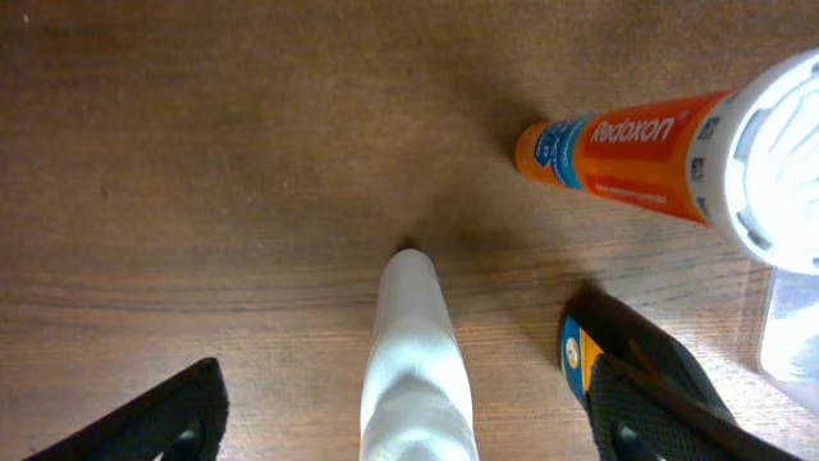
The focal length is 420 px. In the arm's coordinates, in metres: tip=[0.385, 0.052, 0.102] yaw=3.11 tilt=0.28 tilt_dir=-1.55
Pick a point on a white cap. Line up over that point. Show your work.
White cap: pixel (763, 146)
Spot straight below the gripper: (408, 349)
Gap right in the picture ≈ 0.052 m
Gap up in the picture ≈ 0.052 m
Picture right, in the arm's axes = (cos(yaw), sin(yaw)) = (cos(3.11), sin(3.11)) = (-1.000, 0.032)
Picture up, in the arm's axes = (-sin(yaw), cos(yaw)) = (-0.032, -1.000)
Move = gap right · picture right + gap up · picture up = 0.052 · (-1.000, 0.032) + 0.052 · (-0.032, -1.000) = (-0.054, -0.050) m
New position = tip + move = (0.385, 0.052) + (-0.054, -0.050) = (0.331, 0.002) m
Distance to move = √((-0.054)² + (-0.050)²) = 0.074 m
Lined up already (within 0.02 m)? 0.074 ≥ 0.02, so no
